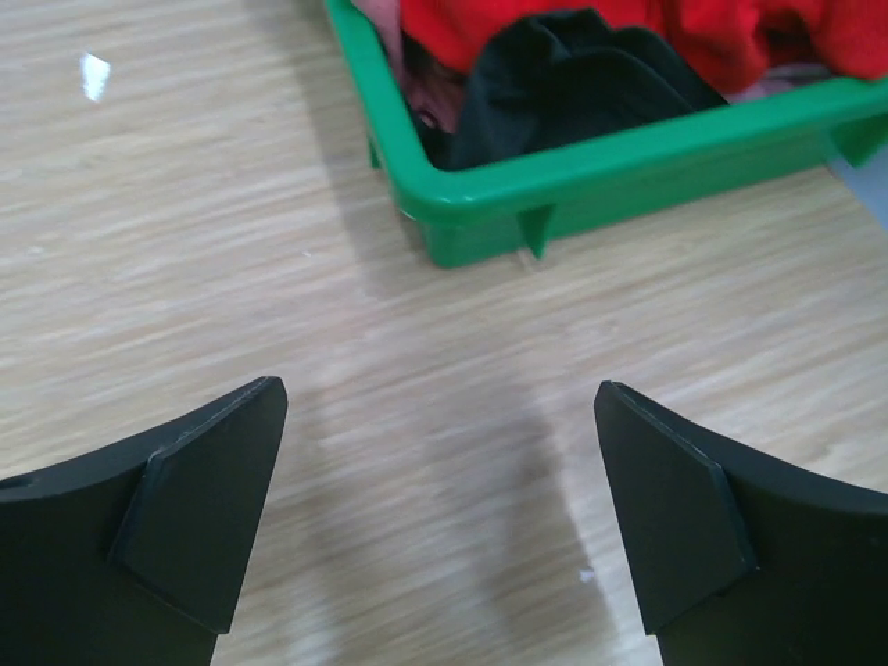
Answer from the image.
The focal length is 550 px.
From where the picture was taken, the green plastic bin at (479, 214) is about 155 millimetres away.
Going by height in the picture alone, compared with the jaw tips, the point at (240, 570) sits lower.
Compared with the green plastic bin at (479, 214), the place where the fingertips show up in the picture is lower.
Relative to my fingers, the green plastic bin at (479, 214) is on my right.
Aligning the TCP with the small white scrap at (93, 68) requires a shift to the left.
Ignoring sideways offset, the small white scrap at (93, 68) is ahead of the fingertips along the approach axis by 173 millimetres.
